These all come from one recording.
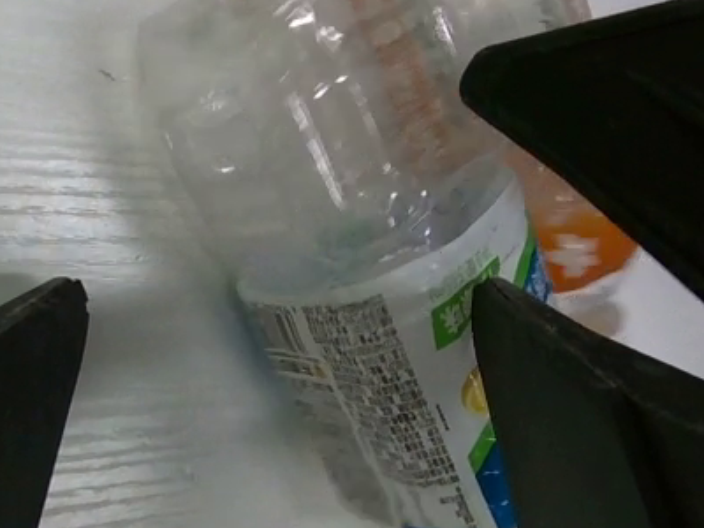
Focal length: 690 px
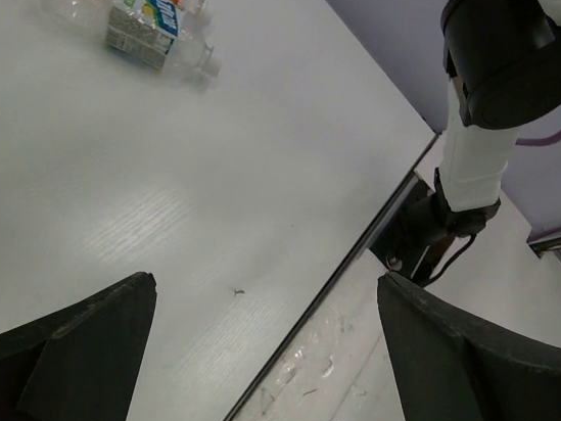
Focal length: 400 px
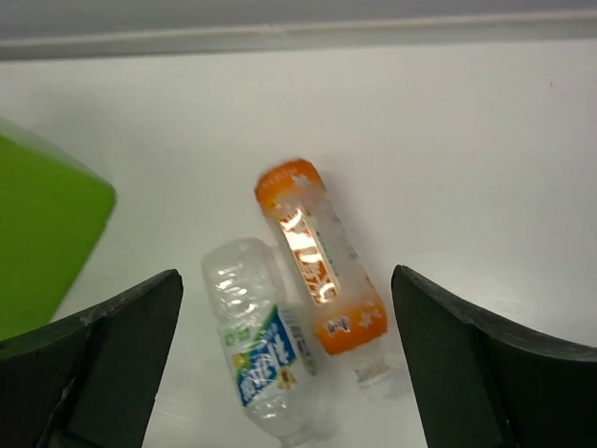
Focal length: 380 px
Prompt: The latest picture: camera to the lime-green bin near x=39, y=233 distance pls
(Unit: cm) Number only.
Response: 37.9

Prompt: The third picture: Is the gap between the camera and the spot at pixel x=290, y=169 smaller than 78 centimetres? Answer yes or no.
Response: Yes.

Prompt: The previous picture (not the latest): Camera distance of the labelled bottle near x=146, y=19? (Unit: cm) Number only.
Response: 42.1

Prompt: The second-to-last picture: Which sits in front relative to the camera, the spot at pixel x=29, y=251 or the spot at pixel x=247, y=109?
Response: spot at pixel x=29, y=251

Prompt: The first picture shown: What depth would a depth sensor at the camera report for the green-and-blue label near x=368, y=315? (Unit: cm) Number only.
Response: 14.1

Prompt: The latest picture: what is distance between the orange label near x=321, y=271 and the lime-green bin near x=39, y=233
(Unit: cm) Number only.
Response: 28.9

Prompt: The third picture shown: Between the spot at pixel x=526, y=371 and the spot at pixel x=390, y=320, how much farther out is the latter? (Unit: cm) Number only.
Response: 29.5

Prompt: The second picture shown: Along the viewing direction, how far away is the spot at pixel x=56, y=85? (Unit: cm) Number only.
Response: 40.8

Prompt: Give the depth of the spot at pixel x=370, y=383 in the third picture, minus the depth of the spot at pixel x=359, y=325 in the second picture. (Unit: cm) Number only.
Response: -18.3

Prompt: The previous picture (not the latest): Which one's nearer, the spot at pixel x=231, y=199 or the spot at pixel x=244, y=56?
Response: spot at pixel x=231, y=199

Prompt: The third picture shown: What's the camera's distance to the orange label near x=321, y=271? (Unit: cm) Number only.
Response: 32.2

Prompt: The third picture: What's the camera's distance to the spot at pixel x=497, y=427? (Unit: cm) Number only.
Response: 6.9

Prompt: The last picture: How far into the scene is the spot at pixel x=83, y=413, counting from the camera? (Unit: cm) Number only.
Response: 8.3

